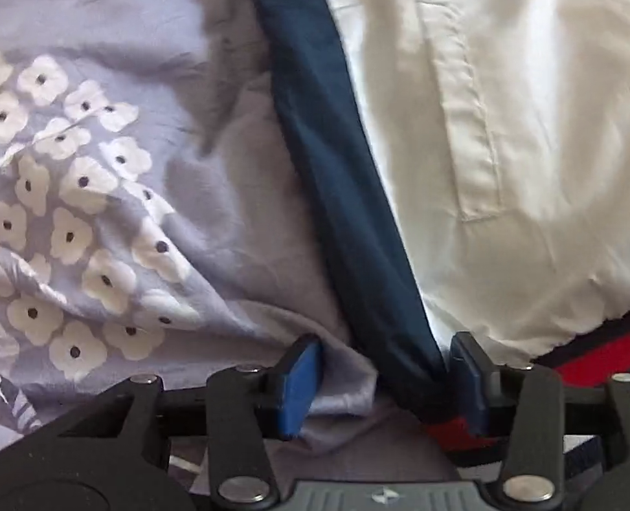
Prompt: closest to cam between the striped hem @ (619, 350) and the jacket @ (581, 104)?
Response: striped hem

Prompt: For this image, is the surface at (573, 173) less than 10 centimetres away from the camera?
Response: no

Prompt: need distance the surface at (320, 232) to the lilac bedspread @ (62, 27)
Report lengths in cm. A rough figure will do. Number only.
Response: 18

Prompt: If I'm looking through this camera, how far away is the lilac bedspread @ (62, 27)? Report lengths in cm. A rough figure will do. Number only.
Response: 20

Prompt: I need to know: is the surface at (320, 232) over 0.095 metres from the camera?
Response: yes

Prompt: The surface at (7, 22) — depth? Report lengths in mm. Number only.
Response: 198

